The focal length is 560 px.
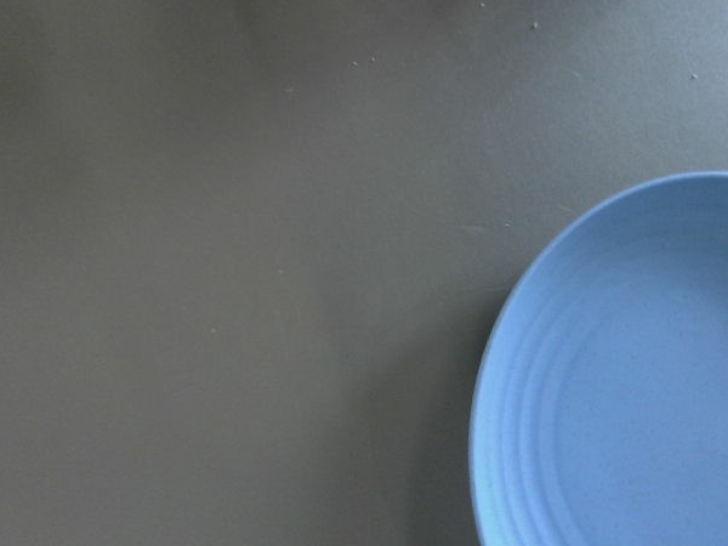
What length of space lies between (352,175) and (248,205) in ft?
0.151

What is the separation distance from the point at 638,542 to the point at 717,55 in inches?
9.23

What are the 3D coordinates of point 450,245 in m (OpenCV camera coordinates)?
(0.038, -0.012, 0.245)

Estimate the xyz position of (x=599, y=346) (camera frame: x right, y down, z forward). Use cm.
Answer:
(10.3, 3.2, 24.4)

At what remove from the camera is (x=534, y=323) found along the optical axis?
22.8cm

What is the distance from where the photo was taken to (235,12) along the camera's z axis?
0.812ft

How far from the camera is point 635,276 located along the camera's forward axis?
249mm

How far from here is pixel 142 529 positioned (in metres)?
0.211

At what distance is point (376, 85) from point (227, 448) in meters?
0.166

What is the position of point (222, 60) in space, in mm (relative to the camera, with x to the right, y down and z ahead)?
(-61, -91, 243)

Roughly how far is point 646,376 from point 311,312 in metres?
0.149

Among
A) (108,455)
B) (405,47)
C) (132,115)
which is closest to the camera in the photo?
(108,455)

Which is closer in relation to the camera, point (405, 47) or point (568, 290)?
point (568, 290)

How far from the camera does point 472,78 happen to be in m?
0.258

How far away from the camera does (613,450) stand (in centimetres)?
23.8

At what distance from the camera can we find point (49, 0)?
0.237 m

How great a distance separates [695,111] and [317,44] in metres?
0.185

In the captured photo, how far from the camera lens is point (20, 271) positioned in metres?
0.219

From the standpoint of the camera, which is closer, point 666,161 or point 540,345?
point 540,345

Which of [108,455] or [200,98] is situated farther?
[200,98]

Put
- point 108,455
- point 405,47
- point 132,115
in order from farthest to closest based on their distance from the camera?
point 405,47
point 132,115
point 108,455

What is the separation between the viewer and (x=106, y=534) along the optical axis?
20.9cm

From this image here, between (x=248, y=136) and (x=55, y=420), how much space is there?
0.441 feet
